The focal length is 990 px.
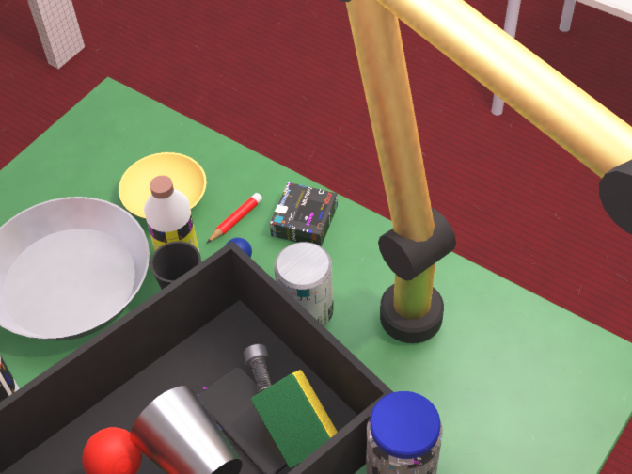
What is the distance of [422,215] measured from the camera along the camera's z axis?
1.148 metres

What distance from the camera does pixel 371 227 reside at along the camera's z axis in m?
1.430

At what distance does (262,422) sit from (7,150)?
1560mm

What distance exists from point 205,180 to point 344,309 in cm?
29.5

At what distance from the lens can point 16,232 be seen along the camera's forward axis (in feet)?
4.624

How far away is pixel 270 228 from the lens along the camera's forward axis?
141.0 centimetres

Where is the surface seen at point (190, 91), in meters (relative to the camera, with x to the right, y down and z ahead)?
(-0.336, -0.389, 2.643)

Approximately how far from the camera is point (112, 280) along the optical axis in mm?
1382

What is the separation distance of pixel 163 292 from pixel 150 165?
0.326m

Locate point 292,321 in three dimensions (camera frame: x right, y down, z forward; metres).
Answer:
(-0.029, 0.105, 1.236)

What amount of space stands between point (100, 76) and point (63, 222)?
4.399ft

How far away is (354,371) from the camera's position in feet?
3.826

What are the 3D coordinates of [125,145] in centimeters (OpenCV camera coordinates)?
(-29.9, -14.4, 154.5)

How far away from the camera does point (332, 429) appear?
1.186 metres

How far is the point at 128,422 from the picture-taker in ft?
4.097

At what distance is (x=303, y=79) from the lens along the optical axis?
265.6 cm

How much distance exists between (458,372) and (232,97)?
1.505 meters

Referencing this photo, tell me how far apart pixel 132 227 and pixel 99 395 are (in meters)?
0.259
